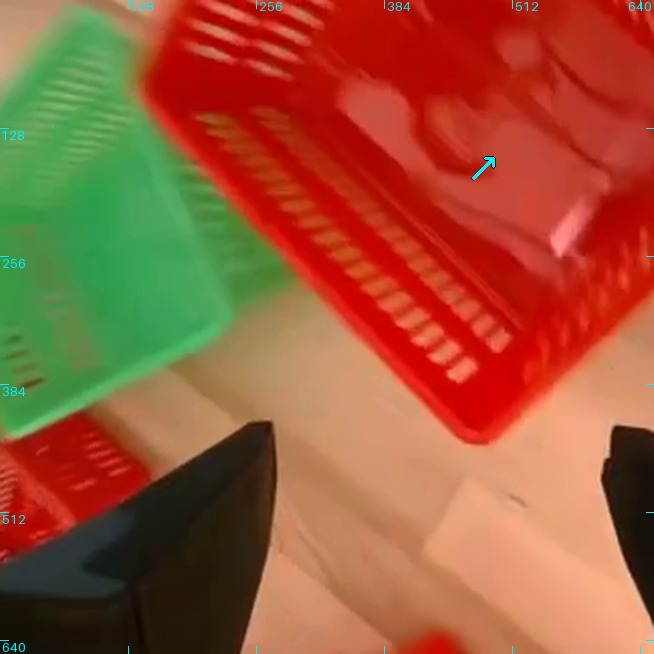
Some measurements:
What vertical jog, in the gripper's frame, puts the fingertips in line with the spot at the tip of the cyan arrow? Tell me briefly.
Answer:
36 millimeters up in the wrist view.
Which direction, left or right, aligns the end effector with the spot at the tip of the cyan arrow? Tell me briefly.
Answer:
Right, judging by the image.
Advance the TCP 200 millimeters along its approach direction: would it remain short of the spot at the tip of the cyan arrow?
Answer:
No
